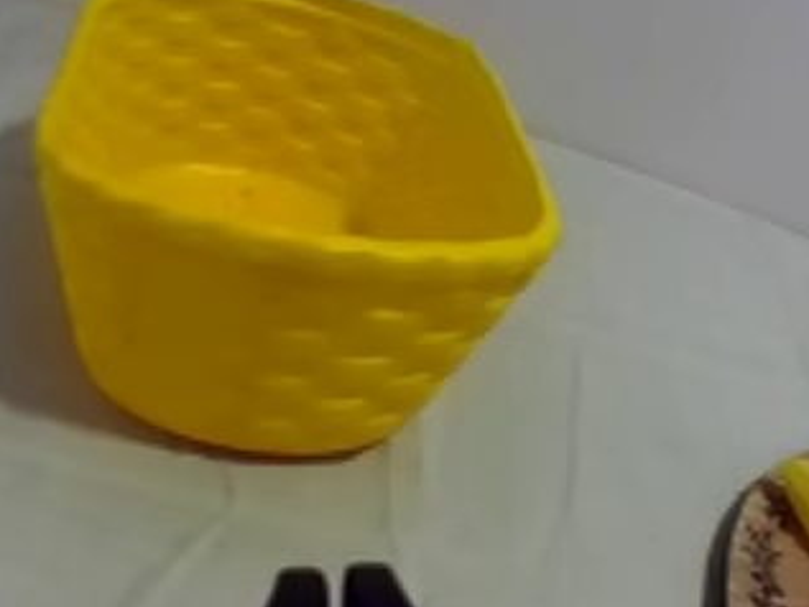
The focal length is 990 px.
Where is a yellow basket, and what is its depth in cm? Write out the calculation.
Pixel: (361, 294)
Opposite edges: (35, 139), (510, 297)
Apparent size = √((510 − 35)² + (297 − 139)²) = 501 px
True size ≈ 17.1 cm
Depth = focal length × true size ÷ apparent size = 990 × 17.1 ÷ 501 = 33.8 cm
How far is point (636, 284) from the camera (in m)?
0.585
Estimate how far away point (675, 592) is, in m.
0.393
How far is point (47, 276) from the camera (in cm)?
43.7
